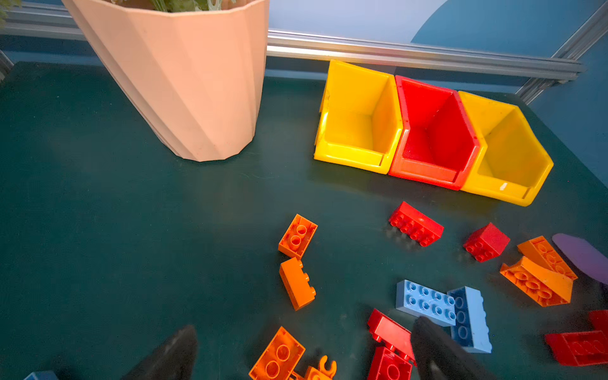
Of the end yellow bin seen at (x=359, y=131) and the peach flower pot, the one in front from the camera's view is the peach flower pot.
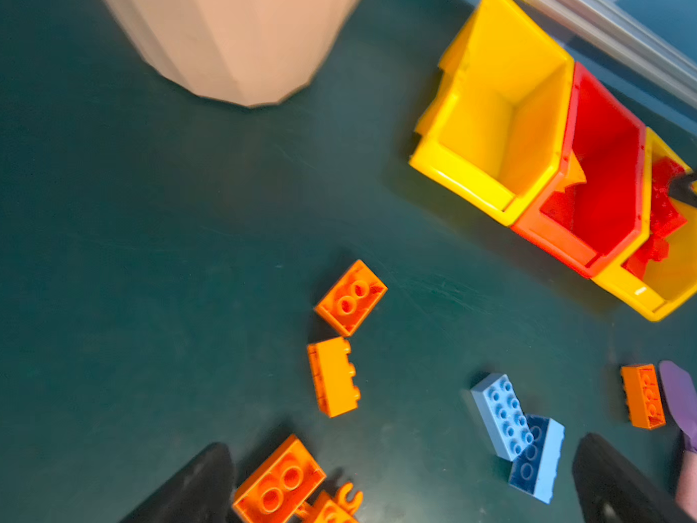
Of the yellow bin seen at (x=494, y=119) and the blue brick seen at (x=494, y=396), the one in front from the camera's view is the blue brick.
